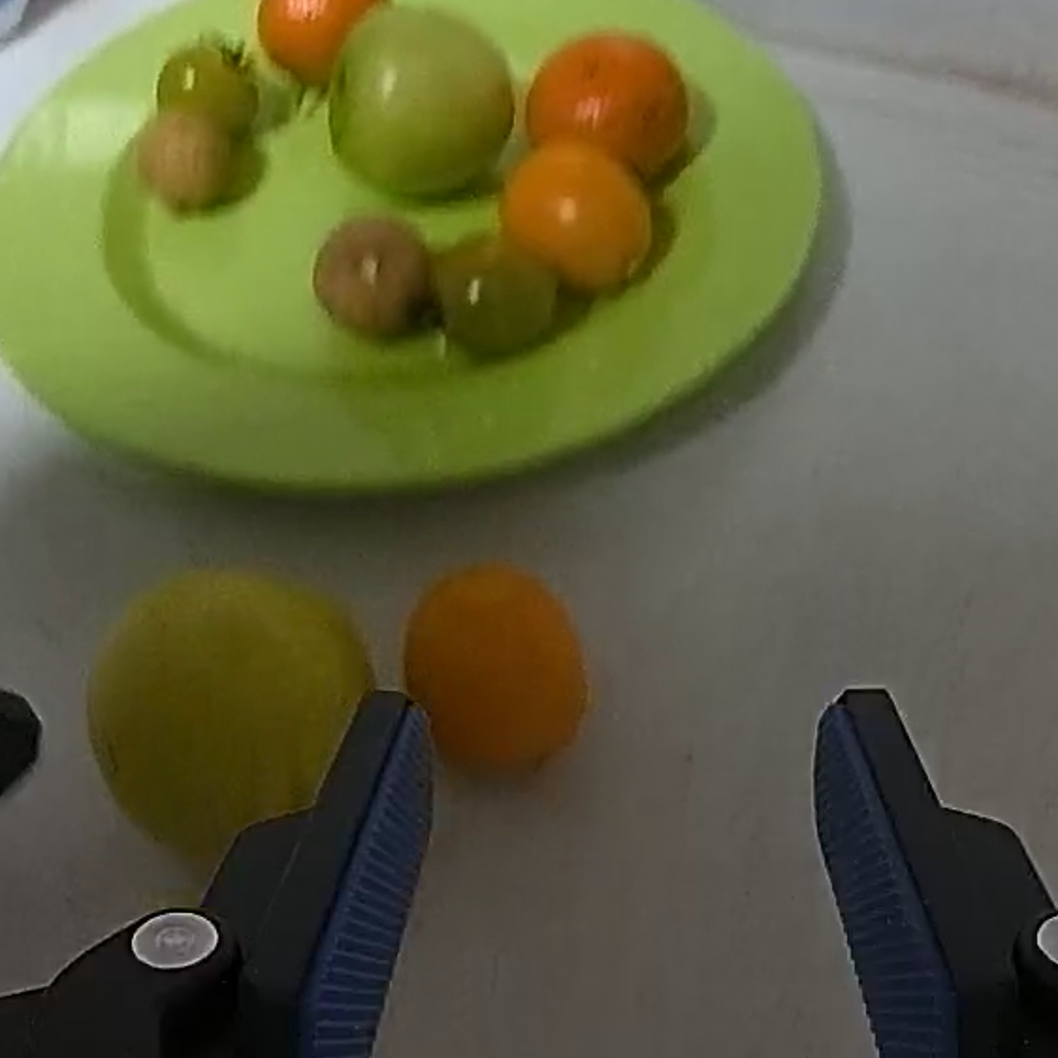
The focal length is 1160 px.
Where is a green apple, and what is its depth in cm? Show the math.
Pixel: (422, 95)
Opposite edges: (336, 84), (511, 127)
Size in the image = √((511 − 336)² + (127 − 84)²) = 180 px
True size ≈ 4.5 cm
Depth = focal length × true size ÷ size in the image = 1160 × 4.5 ÷ 180 = 29.0 cm
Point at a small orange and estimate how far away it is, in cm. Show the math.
Pixel: (496, 663)
Opposite edges: (461, 571), (526, 768)
Size in the image = √((526 − 461)² + (768 − 571)²) = 207 px
True size ≈ 3.6 cm
Depth = focal length × true size ÷ size in the image = 1160 × 3.6 ÷ 207 = 20.2 cm
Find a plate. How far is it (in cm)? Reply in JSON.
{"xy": [183, 341], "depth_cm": 26.0}
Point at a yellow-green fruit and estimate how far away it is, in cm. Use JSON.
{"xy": [224, 689], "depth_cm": 16.5}
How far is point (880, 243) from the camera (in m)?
0.305
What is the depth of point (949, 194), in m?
0.321
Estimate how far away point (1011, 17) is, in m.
0.341
